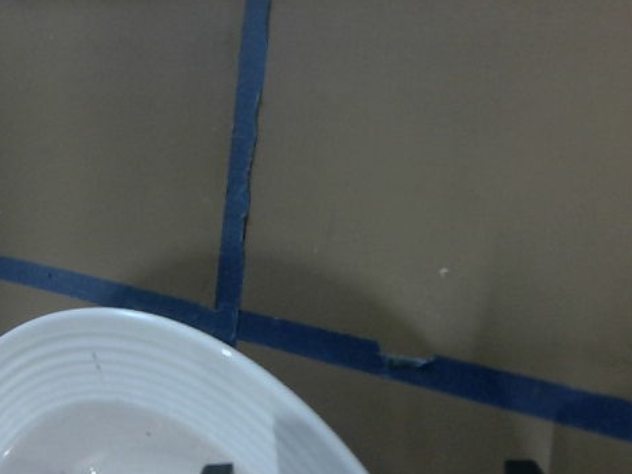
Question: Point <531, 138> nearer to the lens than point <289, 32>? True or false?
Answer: True

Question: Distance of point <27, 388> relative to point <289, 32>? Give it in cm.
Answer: 14.1 cm

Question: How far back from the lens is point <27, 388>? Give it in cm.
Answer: 20.4 cm

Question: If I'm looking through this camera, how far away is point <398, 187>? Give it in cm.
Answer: 17.3 cm

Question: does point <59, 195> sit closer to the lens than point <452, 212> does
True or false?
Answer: False

